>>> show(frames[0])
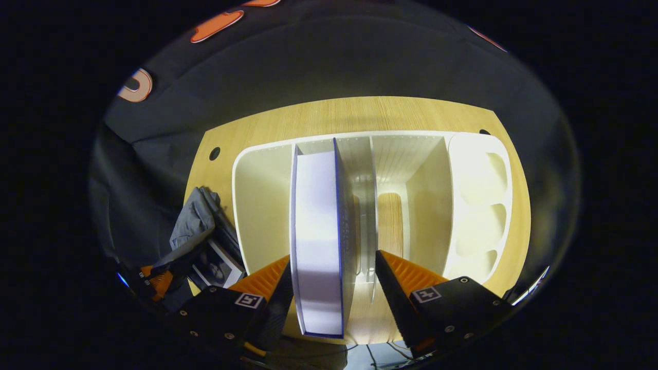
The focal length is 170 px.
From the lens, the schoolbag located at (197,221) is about 322 millimeters away.
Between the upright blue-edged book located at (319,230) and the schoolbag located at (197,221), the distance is 405 millimeters.
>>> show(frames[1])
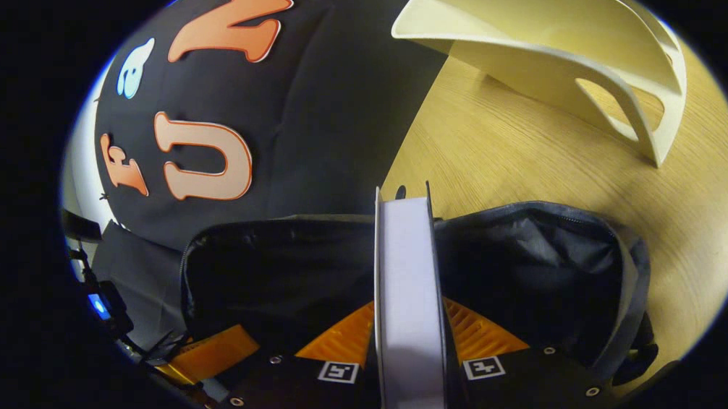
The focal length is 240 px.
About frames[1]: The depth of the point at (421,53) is 414 millimeters.
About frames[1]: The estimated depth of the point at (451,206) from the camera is 353 millimeters.
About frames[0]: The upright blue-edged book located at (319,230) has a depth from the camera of 116 millimeters.
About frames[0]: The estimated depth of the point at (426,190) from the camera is 193 millimeters.
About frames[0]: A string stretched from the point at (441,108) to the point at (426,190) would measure 328 millimeters.
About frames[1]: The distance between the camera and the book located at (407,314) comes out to 108 millimeters.
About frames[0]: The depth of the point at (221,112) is 383 millimeters.
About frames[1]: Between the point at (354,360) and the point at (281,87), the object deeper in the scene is the point at (281,87).
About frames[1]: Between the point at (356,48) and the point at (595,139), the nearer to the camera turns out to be the point at (595,139).
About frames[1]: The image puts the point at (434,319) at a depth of 102 millimeters.
